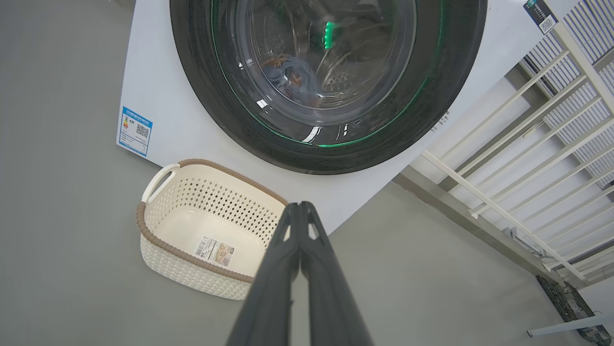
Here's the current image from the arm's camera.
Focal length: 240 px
Does the spot at column 405, row 41 appear deeper in the image than the white railing at column 556, row 159?
No

i need the depth for the spot at column 439, row 225
No need to be exact.
1372 millimetres or so.

Judging from the image, how far is the white railing at column 556, row 159 from the spot at column 343, row 157? No need to be exact.
They're about 1743 millimetres apart.

What's the depth of the spot at column 343, row 157 in this frame? No need to be exact.
About 467 millimetres from the camera.

What is the true 3D distance from the spot at column 367, row 151 to the spot at column 439, row 225? No need to be exact.
Around 1188 millimetres.

Distance of the spot at column 137, row 278 relative to the spot at column 405, row 41? No need to be exact.
I get 617 millimetres.

At what distance from the camera does the spot at column 137, row 278 appear? No need to be exact.
The spot at column 137, row 278 sits about 411 millimetres away.

